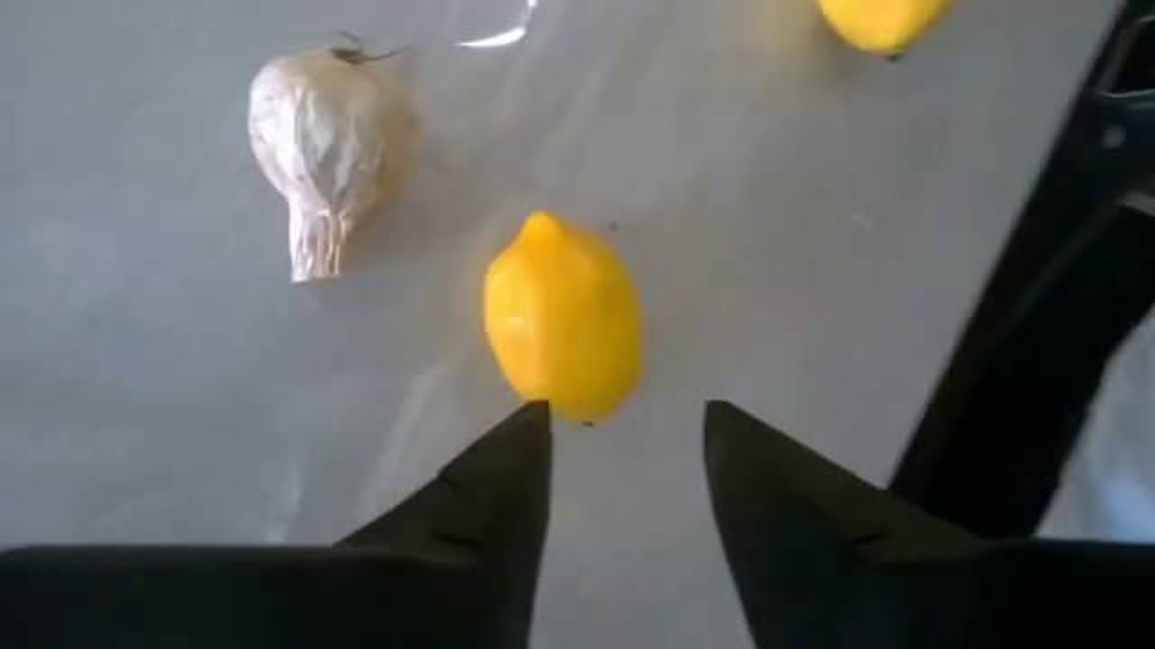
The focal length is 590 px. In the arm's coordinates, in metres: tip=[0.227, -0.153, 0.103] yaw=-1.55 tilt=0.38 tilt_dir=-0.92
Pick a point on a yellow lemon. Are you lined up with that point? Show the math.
Yellow lemon: at (563, 319)
Spot straight below the gripper: (543, 365)
Offset right in the picture: about 0.006 m
Offset up in the picture: about 0.014 m
Picture right, in the arm's axes = (cos(yaw), sin(yaw)) = (cos(-1.55), sin(-1.55)) = (0.021, -1.000)
Picture up, in the arm's axes = (-sin(yaw), cos(yaw)) = (1.000, 0.021)
Move = offset right * picture right + offset up * picture up = 0.006 * (0.021, -1.000) + 0.014 * (1.000, 0.021) = (0.014, -0.006) m
Target = tip + move = (0.227, -0.153) + (0.014, -0.006) = (0.241, -0.159) m
Distance to move = sqrt(0.014^2 + (-0.006)^2) = 0.015 m
Lined up (within 0.02 m)? 0.015 < 0.02, so yes
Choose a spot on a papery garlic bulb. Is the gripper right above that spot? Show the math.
Papery garlic bulb: at (327, 141)
Spot straight below the gripper: (543, 365)
Offset right in the picture: about -0.057 m
Offset up in the picture: about 0.062 m
Picture right, in the arm's axes = (cos(yaw), sin(yaw)) = (cos(-1.55), sin(-1.55)) = (0.021, -1.000)
Picture up, in the arm's axes = (-sin(yaw), cos(yaw)) = (1.000, 0.021)
Move = offset right * picture right + offset up * picture up = -0.057 * (0.021, -1.000) + 0.062 * (1.000, 0.021) = (0.061, 0.058) m
Target = tip + move = (0.227, -0.153) + (0.061, 0.058) = (0.288, -0.095) m
Distance to move = sqrt(0.061^2 + 0.058^2) = 0.084 m
Lined up (within 0.02 m)? 0.084 >= 0.02, so no
